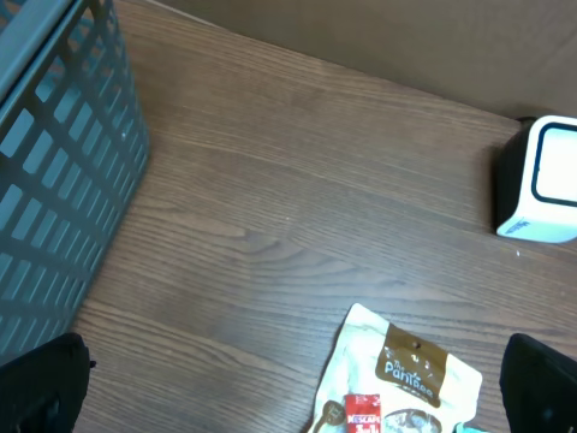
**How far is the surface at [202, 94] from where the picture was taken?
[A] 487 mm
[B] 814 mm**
A

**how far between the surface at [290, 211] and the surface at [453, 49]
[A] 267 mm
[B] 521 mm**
A

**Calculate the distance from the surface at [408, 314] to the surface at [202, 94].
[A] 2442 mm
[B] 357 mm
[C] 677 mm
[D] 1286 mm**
B

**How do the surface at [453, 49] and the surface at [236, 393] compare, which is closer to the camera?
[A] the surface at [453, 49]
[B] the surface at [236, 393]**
B

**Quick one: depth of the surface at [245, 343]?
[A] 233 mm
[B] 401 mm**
B

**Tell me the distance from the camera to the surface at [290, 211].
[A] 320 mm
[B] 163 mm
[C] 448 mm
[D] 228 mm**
C

